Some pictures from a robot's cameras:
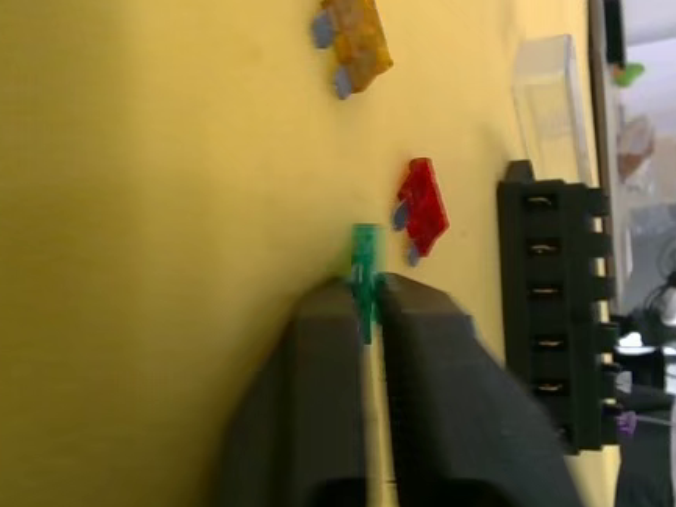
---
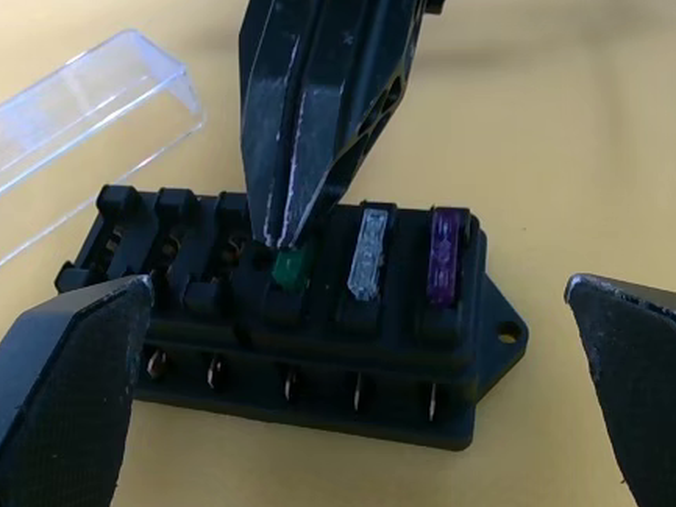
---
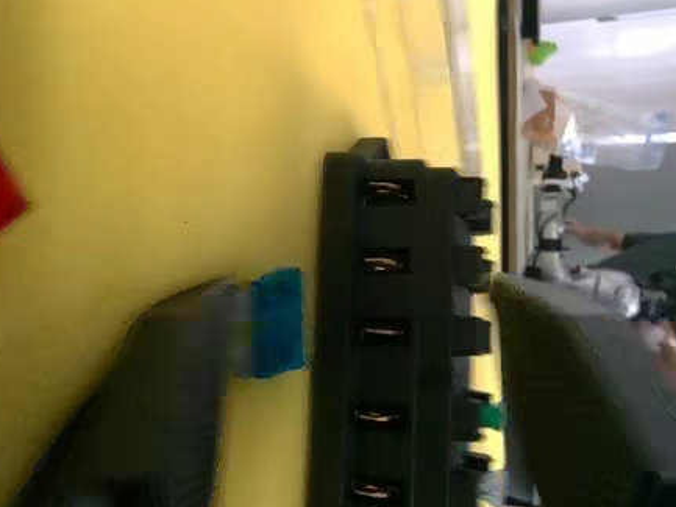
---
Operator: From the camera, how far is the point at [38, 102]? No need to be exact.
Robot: 63 millimeters
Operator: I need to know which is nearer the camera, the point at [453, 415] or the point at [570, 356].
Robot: the point at [570, 356]
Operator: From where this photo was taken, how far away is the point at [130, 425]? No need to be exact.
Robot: 59 millimeters
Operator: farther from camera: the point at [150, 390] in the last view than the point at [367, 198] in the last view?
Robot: nope
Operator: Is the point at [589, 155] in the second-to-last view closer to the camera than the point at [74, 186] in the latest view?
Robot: nope
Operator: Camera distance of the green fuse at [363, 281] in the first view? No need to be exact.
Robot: 106 millimeters
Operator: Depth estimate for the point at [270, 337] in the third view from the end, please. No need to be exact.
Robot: 87 millimeters
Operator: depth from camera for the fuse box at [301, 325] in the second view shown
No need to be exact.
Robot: 124 millimeters
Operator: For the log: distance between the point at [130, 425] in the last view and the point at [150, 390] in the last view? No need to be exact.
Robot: 4 millimeters
